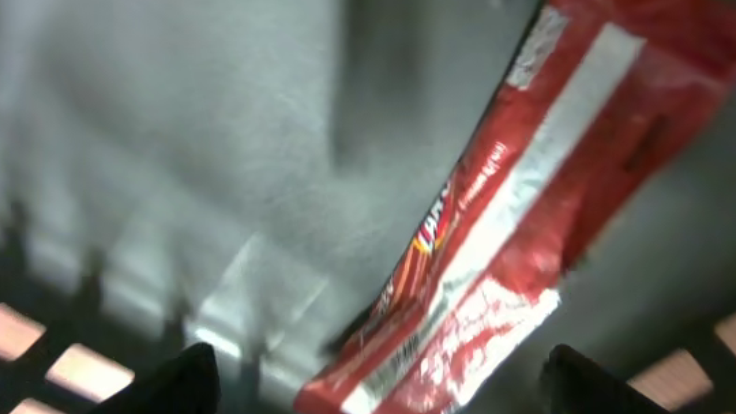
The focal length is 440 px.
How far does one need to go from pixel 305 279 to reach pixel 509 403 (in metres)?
0.09

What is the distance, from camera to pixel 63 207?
158 millimetres

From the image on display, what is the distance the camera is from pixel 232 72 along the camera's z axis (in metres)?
0.13

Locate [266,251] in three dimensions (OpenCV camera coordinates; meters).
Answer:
(-0.036, 0.016, 0.158)

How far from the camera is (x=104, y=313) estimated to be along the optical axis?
174 mm

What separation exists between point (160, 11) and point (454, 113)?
0.09m

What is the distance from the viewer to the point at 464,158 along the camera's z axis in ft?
0.43

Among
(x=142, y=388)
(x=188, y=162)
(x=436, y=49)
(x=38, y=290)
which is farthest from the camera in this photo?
(x=38, y=290)

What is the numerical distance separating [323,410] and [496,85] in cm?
12.7

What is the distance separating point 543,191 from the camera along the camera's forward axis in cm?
12.0

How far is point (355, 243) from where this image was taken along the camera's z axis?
0.499 ft

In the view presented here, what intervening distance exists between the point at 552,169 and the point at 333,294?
0.290ft

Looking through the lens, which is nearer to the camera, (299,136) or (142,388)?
(142,388)

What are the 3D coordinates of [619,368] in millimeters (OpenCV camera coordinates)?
(88, 57, 151)

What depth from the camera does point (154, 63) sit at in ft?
0.43

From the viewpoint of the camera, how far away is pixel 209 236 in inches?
6.20

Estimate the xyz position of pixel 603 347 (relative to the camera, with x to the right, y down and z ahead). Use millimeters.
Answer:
(83, 50, 152)

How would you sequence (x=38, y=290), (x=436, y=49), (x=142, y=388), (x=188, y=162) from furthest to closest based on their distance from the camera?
(x=38, y=290) > (x=188, y=162) > (x=436, y=49) > (x=142, y=388)

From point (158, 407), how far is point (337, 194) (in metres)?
0.08

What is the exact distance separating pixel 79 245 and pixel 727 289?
0.22 meters

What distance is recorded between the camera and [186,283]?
169mm

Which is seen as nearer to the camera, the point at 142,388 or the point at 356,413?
the point at 142,388
